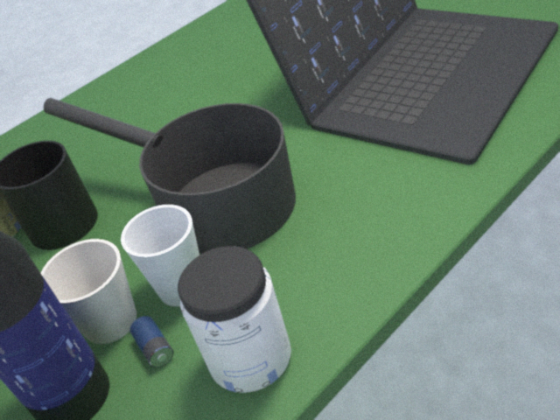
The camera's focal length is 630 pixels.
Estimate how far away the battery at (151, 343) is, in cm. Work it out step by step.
Physical size ≈ 5.5 cm
Endpoints: (136, 319), (165, 364)
Size in pixels = √((165 - 136)² + (364 - 319)²) = 54 px
Depth = focal length · physical size / size in pixels = 630 · 5.5 / 54 = 64.2 cm
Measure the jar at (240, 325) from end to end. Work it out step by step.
Physical size ≈ 13.5 cm
Endpoints: (206, 252), (268, 385)
Size in pixels = √((268 - 206)² + (385 - 252)²) = 147 px
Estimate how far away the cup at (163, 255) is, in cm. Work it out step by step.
Physical size ≈ 6.6 cm
Endpoints: (141, 272), (194, 233)
Size in pixels = √((194 - 141)² + (272 - 233)²) = 66 px
Depth = focal length · physical size / size in pixels = 630 · 6.6 / 66 = 63.0 cm
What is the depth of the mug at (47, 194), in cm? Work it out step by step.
Physical size ≈ 8.8 cm
Endpoints: (12, 213), (79, 178)
Size in pixels = √((79 - 12)² + (213 - 178)²) = 76 px
Depth = focal length · physical size / size in pixels = 630 · 8.8 / 76 = 72.9 cm
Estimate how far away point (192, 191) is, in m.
0.817
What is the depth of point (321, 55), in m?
0.875
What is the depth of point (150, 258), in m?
0.615
